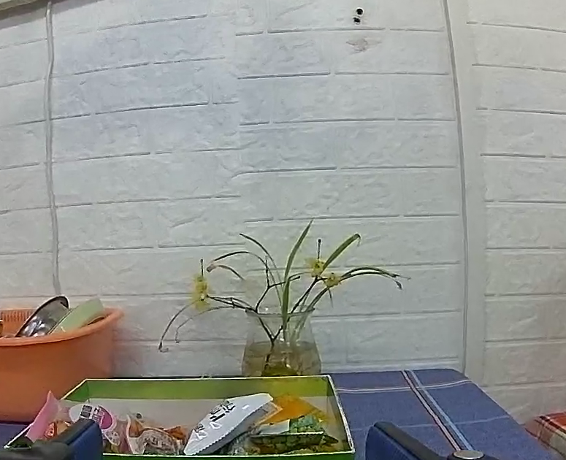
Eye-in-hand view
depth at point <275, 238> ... 84.6 cm
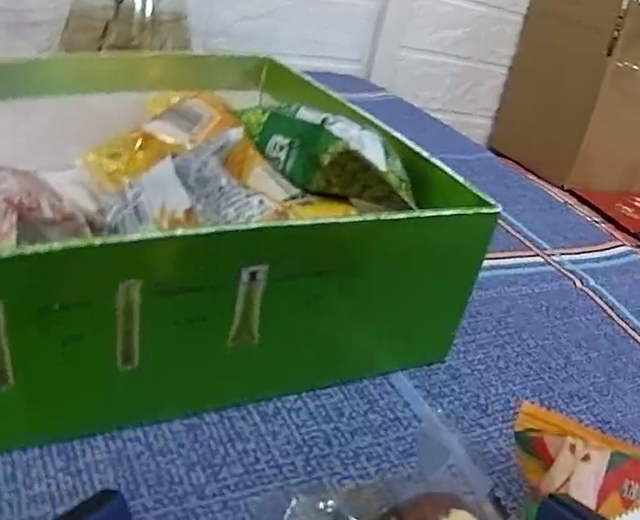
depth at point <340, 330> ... 20.8 cm
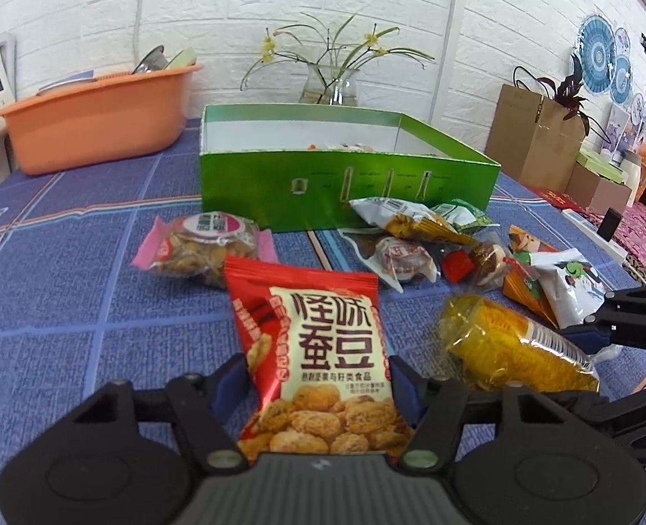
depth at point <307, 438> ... 10.9 cm
